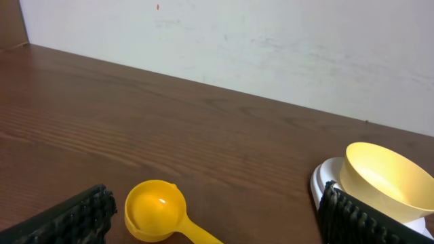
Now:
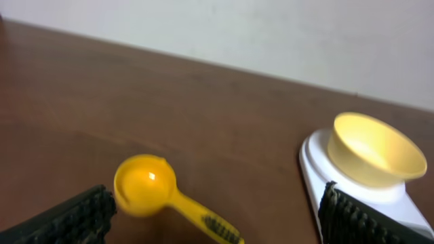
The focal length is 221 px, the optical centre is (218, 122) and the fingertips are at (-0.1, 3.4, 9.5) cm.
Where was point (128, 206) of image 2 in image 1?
[137, 231]
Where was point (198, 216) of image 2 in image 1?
out of view
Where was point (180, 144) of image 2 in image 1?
[191, 169]
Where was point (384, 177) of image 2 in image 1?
[401, 209]
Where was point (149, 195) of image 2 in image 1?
[158, 222]
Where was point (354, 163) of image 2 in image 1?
[368, 194]
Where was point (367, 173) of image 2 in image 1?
[383, 205]
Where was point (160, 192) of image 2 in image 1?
[169, 219]
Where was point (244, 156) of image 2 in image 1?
[254, 182]
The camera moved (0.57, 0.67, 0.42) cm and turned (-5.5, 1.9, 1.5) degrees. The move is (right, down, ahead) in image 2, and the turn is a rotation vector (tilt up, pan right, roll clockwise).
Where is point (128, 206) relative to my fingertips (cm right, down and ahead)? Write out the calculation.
Same point in image 1: (137, 231)
Lens distortion: small
Corrected for the turn = (137, 231) rotated by (5.5, -1.9, -1.5) degrees = (135, 209)
Disparity in x = 135 - 128 = 7 px, too small to triangulate
Estimated depth: about 22.1 cm
Right of the camera: about -9.2 cm
Down from the camera: about 8.5 cm
Offset = (right, down, depth) - fingertips = (-9.2, 8.5, 22.1) - (-0.1, 3.4, 9.5) = (-9.1, 5.1, 12.6) cm
Between the fingers? no
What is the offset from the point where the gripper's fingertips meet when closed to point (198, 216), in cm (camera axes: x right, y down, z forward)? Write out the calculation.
Same point in image 1: out of view, so can't triangulate
Estimated depth: about 23.1 cm
Right of the camera = (x - centre x) * depth / focal length = (198 - 218) * 23.1 / 221 = -2.1 cm
Down from the camera = (y - centre y) * depth / focal length = (216 - 122) * 23.1 / 221 = 9.8 cm
Offset = (right, down, depth) - fingertips = (-2.1, 9.8, 23.1) - (-0.1, 3.4, 9.5) = (-2.0, 6.4, 13.6) cm
Between the fingers? no
